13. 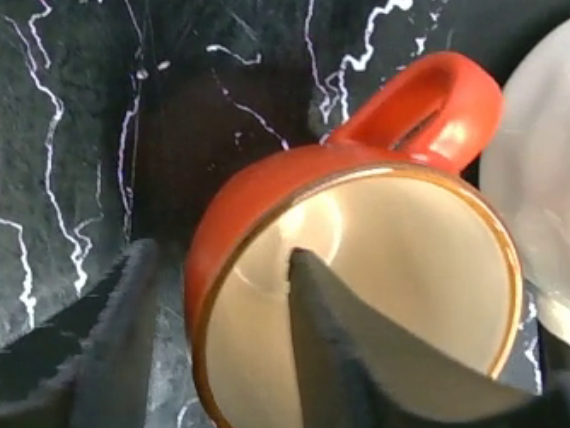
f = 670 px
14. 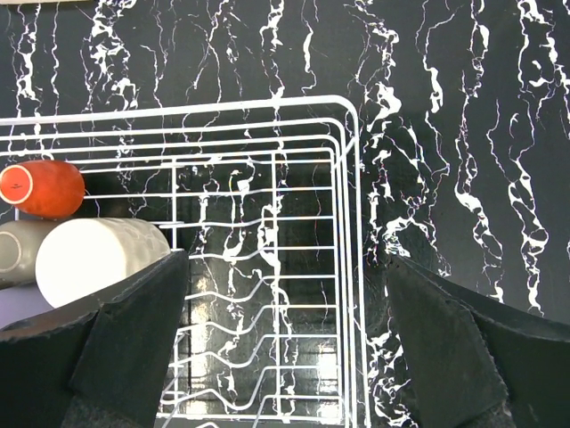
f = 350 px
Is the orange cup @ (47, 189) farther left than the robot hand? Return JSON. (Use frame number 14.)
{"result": true}
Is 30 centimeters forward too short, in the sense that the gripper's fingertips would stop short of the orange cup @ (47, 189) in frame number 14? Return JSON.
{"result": false}
